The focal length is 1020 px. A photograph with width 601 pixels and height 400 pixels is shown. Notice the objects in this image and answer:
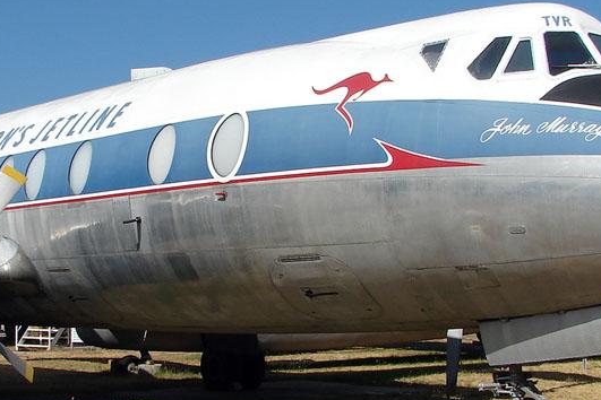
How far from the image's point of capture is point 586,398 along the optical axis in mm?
17467

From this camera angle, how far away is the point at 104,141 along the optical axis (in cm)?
1278

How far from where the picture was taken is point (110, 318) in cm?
1335

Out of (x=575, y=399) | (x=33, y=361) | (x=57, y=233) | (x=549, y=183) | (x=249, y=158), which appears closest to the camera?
(x=549, y=183)

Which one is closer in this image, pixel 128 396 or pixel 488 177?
pixel 488 177

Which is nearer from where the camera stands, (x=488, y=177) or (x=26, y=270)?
(x=488, y=177)

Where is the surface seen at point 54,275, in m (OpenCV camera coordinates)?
(-3.22, 0.99, 13.15)

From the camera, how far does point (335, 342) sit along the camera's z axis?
1895cm

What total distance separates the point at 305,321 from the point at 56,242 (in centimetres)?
372

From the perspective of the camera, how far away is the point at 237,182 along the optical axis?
35.1ft

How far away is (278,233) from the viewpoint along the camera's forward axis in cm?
1045

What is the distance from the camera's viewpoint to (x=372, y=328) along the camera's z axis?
1102 centimetres

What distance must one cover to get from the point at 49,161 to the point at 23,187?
577 millimetres

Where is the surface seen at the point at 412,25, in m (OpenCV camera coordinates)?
(1.20, -1.88, 11.09)

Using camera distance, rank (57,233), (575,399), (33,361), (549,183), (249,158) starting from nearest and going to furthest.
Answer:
(549,183) → (249,158) → (57,233) → (575,399) → (33,361)

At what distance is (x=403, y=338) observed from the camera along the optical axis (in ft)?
52.6

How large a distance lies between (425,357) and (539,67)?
18.5m

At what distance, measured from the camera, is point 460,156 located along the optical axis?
31.1 feet

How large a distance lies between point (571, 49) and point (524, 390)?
11.3 ft

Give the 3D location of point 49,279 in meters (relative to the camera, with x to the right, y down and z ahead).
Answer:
(-3.32, 1.06, 13.28)

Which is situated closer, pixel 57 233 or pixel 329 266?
pixel 329 266

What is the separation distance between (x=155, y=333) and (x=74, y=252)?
18.1 ft

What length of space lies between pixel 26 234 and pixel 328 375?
35.7ft
